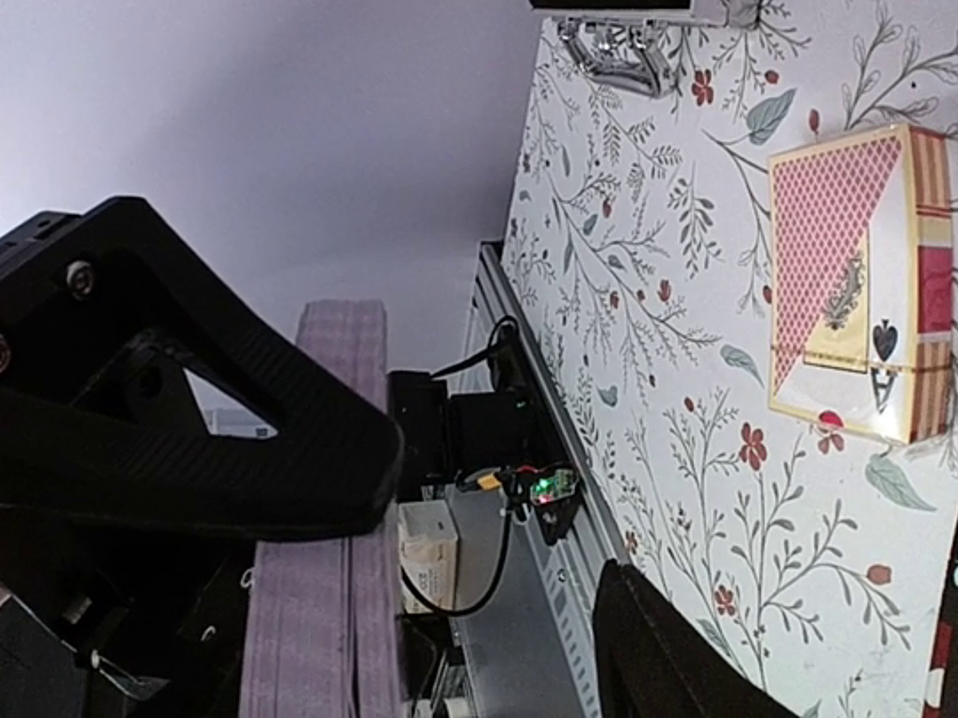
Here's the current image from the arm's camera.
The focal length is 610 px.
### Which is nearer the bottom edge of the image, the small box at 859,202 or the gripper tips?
the gripper tips

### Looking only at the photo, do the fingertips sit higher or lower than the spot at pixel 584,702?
higher

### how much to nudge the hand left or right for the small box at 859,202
0.122 metres right

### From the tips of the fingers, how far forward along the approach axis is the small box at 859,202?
0.082 metres

